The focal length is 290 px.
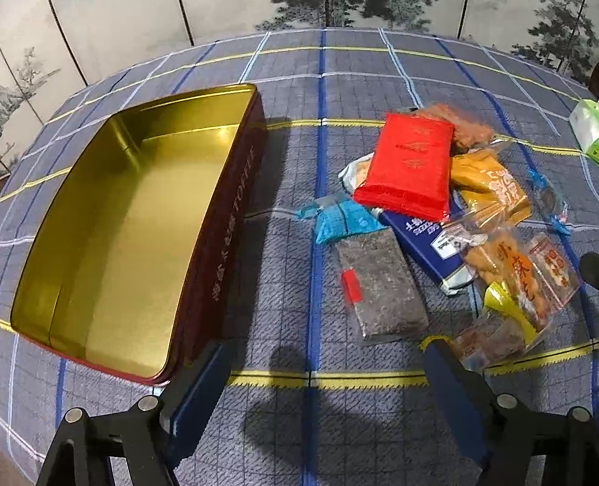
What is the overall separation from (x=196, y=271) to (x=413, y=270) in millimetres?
127

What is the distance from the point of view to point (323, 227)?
0.533 feet

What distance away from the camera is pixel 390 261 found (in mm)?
148

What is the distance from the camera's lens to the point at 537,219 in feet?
0.593

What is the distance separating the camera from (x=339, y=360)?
147 millimetres

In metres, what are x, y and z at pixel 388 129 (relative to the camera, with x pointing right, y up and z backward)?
(0.066, 0.088, -0.203)

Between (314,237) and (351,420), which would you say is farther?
(314,237)

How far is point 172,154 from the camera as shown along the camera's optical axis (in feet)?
0.856

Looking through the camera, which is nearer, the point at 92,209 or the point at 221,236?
the point at 221,236

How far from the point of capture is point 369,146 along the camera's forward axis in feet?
0.762

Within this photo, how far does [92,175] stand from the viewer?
0.761 feet

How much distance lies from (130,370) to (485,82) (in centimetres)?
51.1

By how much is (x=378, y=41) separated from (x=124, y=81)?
471 millimetres

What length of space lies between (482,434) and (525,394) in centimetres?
11.9

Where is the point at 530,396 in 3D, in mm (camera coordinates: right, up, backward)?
(140, -93, -116)

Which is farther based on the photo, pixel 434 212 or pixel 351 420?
pixel 434 212

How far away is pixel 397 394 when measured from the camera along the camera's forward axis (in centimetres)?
13.3
